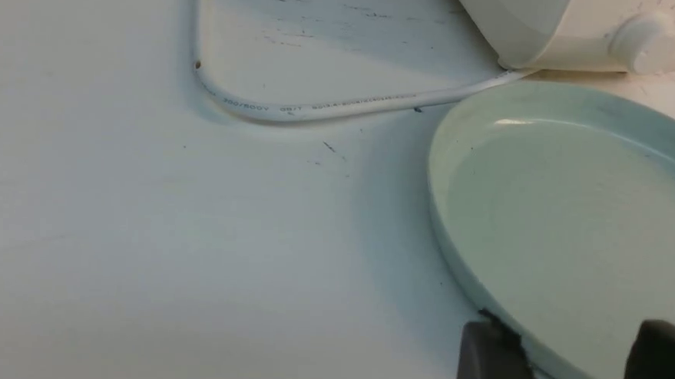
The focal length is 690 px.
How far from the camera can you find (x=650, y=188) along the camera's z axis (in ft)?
1.12

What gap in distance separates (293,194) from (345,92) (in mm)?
82

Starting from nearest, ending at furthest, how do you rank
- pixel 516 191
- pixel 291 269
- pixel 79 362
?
pixel 79 362
pixel 291 269
pixel 516 191

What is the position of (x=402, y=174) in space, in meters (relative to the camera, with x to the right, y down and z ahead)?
(0.030, -0.007, 0.317)

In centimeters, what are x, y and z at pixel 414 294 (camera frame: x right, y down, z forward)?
(2.9, 4.1, 26.8)

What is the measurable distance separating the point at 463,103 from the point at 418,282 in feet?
0.33

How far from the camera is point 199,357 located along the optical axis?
221 millimetres

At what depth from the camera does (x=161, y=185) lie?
0.27 meters

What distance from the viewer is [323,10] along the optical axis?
404mm

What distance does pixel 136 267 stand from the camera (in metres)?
0.24

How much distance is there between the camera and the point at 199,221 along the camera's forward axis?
10.36 inches

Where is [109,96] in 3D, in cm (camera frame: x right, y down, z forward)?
(-9.9, -4.1, 29.8)

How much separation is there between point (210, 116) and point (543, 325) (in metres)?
0.16

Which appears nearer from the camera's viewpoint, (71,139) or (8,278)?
(8,278)

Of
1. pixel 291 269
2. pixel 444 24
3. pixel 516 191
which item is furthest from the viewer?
pixel 444 24

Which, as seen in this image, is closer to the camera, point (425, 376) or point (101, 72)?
point (425, 376)

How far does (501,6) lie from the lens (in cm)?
37.9

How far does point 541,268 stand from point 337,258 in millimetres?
83

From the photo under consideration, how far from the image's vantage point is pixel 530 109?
35.8 centimetres

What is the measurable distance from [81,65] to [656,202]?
0.894ft

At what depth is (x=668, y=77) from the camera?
433 millimetres

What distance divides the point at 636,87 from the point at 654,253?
0.14 metres

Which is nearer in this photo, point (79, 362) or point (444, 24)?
point (79, 362)
